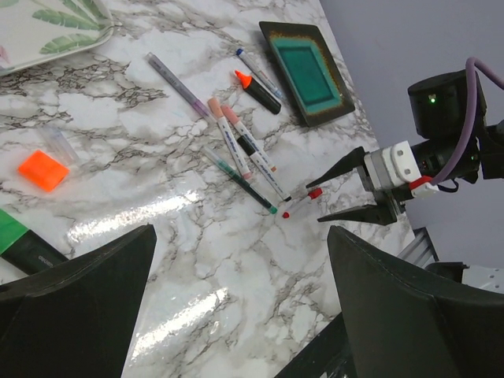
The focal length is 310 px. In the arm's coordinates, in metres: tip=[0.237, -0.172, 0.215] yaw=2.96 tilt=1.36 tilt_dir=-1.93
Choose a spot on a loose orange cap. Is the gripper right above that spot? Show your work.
Loose orange cap: pixel (43, 169)
Going straight down, the gripper lands at: (113, 280)
Gap right in the image ≈ -0.080 m
Gap up in the image ≈ 0.085 m
Image right, in the arm's axes = (cos(yaw), sin(yaw)) = (cos(2.96), sin(2.96)) = (-0.984, 0.181)
Image up, in the arm's axes = (-sin(yaw), cos(yaw)) = (-0.181, -0.984)
Move = gap right · image right + gap up · image up = -0.080 · (-0.984, 0.181) + 0.085 · (-0.181, -0.984) = (0.063, -0.098) m
Goal = tip + move = (0.237, -0.172) + (0.063, -0.098) = (0.300, -0.270) m
Length of the move = √(0.063² + (-0.098)²) = 0.117 m
Lined up (within 0.02 m)? 0.117 ≥ 0.02, so no
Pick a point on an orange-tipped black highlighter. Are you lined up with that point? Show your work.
Orange-tipped black highlighter: pixel (260, 89)
Going straight down, the gripper lands at: (113, 280)
Gap right in the image ≈ 0.165 m
Gap up in the image ≈ 0.312 m
Image right, in the arm's axes = (cos(yaw), sin(yaw)) = (cos(2.96), sin(2.96)) = (-0.984, 0.181)
Image up, in the arm's axes = (-sin(yaw), cos(yaw)) = (-0.181, -0.984)
Move = gap right · image right + gap up · image up = 0.165 · (-0.984, 0.181) + 0.312 · (-0.181, -0.984) = (-0.219, -0.277) m
Goal = tip + move = (0.237, -0.172) + (-0.219, -0.277) = (0.018, -0.449) m
Length of the move = √((-0.219)² + (-0.277)²) = 0.353 m
Lined up (within 0.02 m)? 0.353 ≥ 0.02, so no
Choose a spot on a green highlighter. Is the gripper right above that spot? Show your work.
Green highlighter: pixel (20, 240)
Going straight down, the gripper lands at: (113, 280)
Gap right in the image ≈ -0.081 m
Gap up in the image ≈ 0.021 m
Image right, in the arm's axes = (cos(yaw), sin(yaw)) = (cos(2.96), sin(2.96)) = (-0.984, 0.181)
Image up, in the arm's axes = (-sin(yaw), cos(yaw)) = (-0.181, -0.984)
Move = gap right · image right + gap up · image up = -0.081 · (-0.984, 0.181) + 0.021 · (-0.181, -0.984) = (0.076, -0.035) m
Goal = tip + move = (0.237, -0.172) + (0.076, -0.035) = (0.313, -0.207) m
Length of the move = √(0.076² + (-0.035)²) = 0.084 m
Lined up (within 0.02 m)? 0.084 ≥ 0.02, so no
